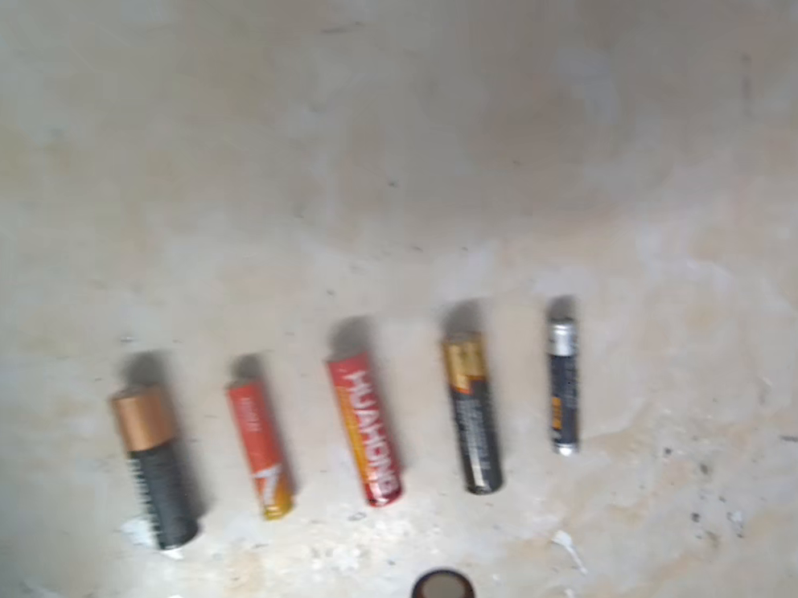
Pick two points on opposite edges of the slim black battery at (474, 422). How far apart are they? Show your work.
Actual span ≈ 5.0 cm
Edge pixels: (460, 333), (485, 493)
Apparent span = √((485 − 460)² + (493 − 333)²) = 162 px
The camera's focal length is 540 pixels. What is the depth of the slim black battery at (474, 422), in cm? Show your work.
Depth = focal length × actual span ÷ apparent span = 540 × 5.0 ÷ 162 = 16.7 cm
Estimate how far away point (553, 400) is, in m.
0.180
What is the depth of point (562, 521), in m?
0.197
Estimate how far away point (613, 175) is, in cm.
17.1
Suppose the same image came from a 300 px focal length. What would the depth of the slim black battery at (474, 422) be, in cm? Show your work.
Depth = focal length × actual span ÷ apparent span = 300 × 5.0 ÷ 162 = 9.3 cm
